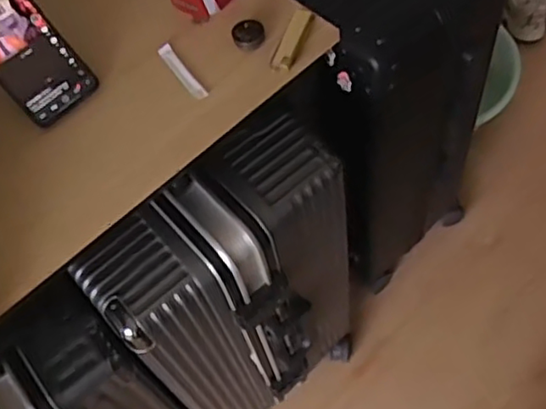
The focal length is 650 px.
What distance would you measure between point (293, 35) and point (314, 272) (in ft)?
1.057

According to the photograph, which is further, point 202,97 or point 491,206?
point 491,206

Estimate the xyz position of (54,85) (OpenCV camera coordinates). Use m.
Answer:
(-0.220, -0.120, 0.654)

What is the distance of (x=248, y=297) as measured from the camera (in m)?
0.730

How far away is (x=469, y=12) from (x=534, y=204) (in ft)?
2.119

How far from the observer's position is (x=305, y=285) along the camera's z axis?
861 mm

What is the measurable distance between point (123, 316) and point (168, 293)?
51mm

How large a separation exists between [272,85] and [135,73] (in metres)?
0.149

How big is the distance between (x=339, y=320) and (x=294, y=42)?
53.7 centimetres

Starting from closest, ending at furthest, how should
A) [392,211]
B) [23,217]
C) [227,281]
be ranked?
[23,217] → [227,281] → [392,211]

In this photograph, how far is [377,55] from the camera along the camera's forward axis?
0.710m

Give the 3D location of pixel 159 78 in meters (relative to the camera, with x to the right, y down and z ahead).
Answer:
(-0.117, -0.131, 0.672)

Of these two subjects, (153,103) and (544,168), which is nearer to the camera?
(153,103)

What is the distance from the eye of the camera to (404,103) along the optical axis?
823 millimetres

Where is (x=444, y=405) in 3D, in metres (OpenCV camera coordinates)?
(0.306, 0.358, 1.161)

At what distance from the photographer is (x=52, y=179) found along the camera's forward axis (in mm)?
638

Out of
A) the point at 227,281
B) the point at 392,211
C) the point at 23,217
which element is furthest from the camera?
the point at 392,211

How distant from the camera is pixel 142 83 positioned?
0.673 m

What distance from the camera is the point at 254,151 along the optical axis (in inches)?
28.55

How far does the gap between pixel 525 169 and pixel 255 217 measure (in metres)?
0.829

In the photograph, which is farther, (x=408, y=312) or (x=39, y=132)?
(x=408, y=312)

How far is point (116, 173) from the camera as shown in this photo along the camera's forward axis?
0.635m

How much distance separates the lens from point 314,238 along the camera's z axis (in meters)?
0.784
